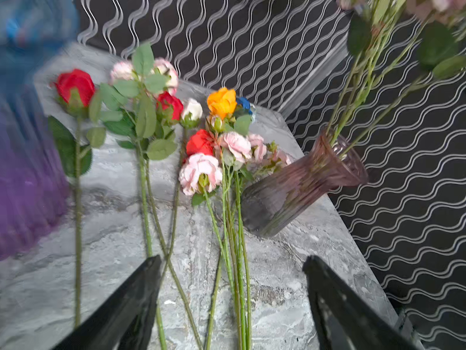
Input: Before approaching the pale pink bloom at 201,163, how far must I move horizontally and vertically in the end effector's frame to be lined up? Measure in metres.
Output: left by 0.053 metres, down by 0.060 metres
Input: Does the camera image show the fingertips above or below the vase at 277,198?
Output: below
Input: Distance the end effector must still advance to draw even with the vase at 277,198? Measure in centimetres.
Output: 21.2 centimetres
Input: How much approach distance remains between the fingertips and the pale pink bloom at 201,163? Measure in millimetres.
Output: 238 millimetres
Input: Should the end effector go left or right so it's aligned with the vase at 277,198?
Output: right
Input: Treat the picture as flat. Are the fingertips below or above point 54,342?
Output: above
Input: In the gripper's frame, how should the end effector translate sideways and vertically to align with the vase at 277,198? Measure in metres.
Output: right by 0.076 metres, down by 0.111 metres
